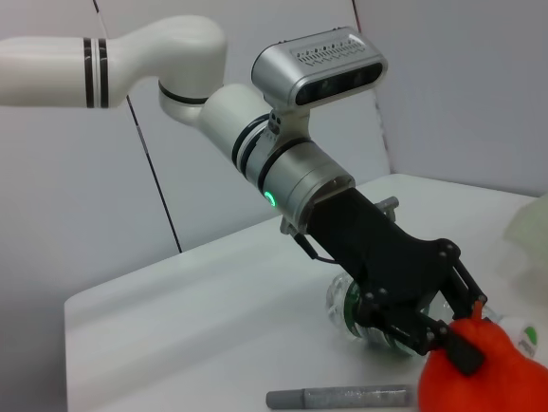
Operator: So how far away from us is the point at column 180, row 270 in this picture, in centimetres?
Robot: I'd say 85.1 centimetres.
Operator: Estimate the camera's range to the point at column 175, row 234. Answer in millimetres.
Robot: Depth: 946 millimetres.
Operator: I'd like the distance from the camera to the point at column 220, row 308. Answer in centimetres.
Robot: Estimated at 68.1 centimetres.
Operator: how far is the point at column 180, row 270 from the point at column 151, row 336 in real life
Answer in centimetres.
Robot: Best guess: 20.1 centimetres.
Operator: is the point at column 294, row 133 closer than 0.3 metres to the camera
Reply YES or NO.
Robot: NO
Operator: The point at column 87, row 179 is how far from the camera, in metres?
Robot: Looks like 0.878 metres.
